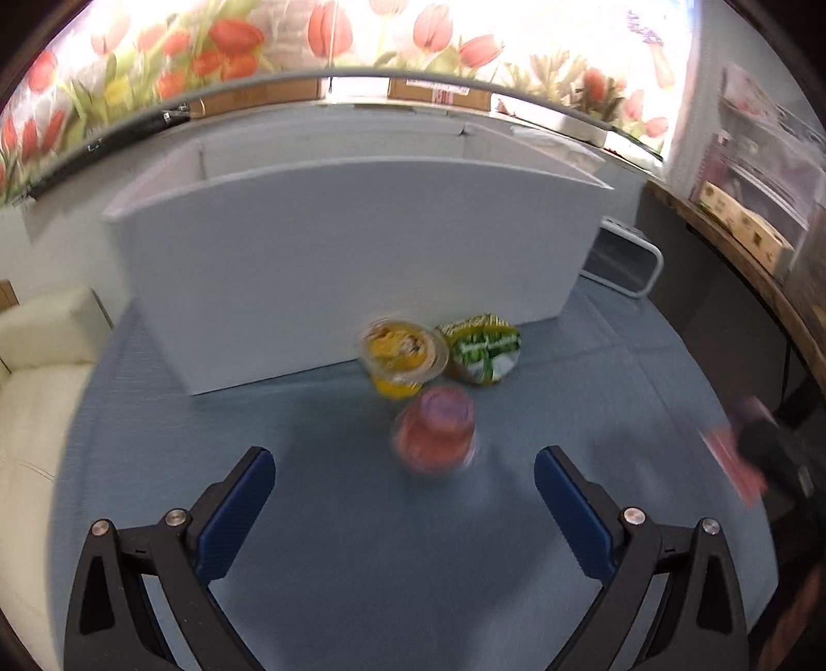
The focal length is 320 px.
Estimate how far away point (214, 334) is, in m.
0.139
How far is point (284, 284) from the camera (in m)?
0.136
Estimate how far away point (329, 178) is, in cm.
10.7
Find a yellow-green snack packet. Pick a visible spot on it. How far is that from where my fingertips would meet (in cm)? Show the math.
Where the fingertips would meet: pixel (406, 439), depth ≈ 13.1 cm
Yellow-green snack packet: pixel (483, 343), depth ≈ 17.4 cm
Ahead = object depth - fingertip depth = 17.4 - 13.1 = 4.3 cm
Right of the fingertips ≈ 4.3 cm
Down from the fingertips ≈ -4.2 cm
Total distance = √(ahead² + right² + down²) = √(4.3² + 4.3² + (-4.2)²) = 7.4 cm
